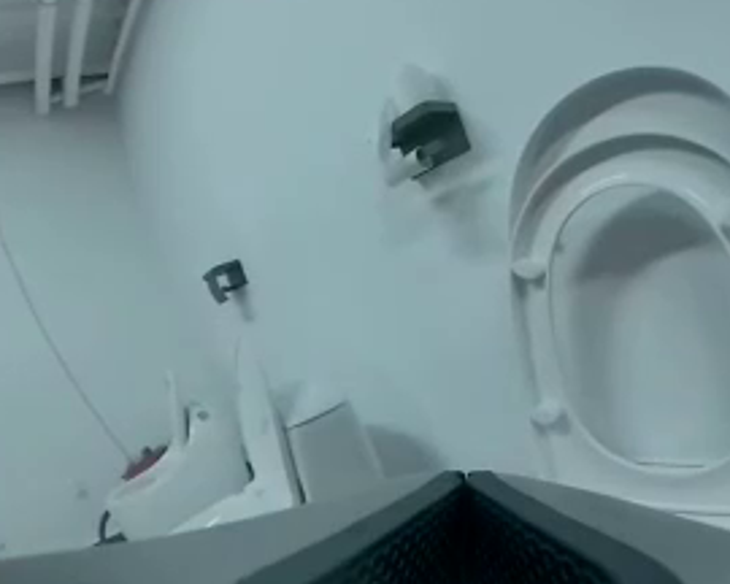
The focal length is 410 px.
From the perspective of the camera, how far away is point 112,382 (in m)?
2.140

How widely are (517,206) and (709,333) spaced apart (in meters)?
0.282

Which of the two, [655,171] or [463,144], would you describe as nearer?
[655,171]

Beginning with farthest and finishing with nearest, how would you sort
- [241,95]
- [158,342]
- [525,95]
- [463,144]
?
[158,342], [241,95], [463,144], [525,95]

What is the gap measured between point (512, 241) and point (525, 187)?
0.086 meters

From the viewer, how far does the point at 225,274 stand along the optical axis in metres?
1.597

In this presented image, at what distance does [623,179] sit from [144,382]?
2465 mm

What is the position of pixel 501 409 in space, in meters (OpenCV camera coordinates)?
(0.295, 0.269, 0.865)

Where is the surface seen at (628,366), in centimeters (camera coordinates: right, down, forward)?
(30.7, 9.5, 41.6)

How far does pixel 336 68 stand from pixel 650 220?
2.648 feet

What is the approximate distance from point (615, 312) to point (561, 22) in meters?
0.463

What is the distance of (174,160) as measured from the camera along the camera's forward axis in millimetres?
1819

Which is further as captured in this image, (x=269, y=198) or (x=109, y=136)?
(x=109, y=136)

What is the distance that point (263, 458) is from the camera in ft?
3.282

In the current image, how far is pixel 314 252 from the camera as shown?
3.910ft

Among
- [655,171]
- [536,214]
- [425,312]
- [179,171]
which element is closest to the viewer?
[655,171]

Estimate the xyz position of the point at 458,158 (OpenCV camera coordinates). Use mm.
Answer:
(172, -258, 746)

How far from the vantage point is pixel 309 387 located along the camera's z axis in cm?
99.9

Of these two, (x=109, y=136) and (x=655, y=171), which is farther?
(x=109, y=136)

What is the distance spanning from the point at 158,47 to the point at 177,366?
162.7cm

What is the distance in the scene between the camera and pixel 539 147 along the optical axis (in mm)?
464

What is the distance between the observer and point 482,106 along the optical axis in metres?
0.669

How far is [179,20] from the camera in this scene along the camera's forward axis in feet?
4.893
